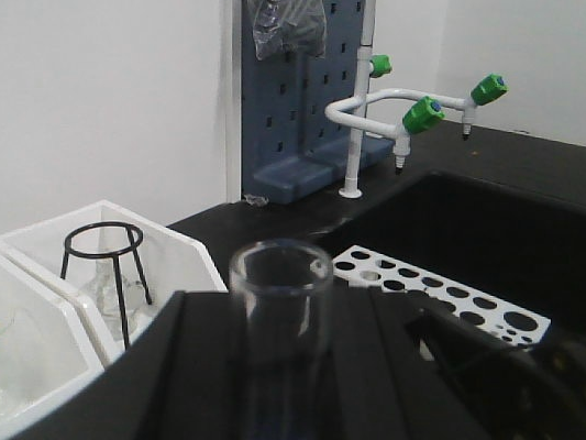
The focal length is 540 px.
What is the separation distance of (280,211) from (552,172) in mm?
643

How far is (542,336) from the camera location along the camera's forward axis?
0.53 m

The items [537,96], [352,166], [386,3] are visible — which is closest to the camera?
[352,166]

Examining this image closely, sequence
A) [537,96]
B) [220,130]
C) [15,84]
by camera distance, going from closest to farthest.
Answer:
[15,84]
[220,130]
[537,96]

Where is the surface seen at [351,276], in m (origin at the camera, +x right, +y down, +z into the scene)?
(0.065, 0.063, 0.613)

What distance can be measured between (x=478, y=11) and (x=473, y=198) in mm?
621

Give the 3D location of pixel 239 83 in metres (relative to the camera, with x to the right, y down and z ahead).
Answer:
(-0.090, -0.231, 0.906)

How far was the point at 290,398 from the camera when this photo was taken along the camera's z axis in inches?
3.96

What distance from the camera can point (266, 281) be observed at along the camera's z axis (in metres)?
0.10

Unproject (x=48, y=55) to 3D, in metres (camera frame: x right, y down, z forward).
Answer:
(-0.298, -0.201, 0.650)

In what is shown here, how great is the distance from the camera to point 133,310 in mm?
623

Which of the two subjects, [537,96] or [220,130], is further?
[537,96]

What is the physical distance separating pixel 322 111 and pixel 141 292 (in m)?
0.60

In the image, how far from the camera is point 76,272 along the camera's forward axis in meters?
0.59

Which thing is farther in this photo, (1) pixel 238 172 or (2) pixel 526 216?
(2) pixel 526 216

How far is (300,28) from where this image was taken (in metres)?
0.86

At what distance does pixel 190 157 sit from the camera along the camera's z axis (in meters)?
0.89

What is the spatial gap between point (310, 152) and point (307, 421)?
1018 millimetres

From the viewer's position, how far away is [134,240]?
63.1cm

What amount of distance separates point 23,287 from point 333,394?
20.15 inches

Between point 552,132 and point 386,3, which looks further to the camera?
point 552,132

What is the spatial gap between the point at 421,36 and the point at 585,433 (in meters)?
1.36

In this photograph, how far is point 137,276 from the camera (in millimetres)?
654
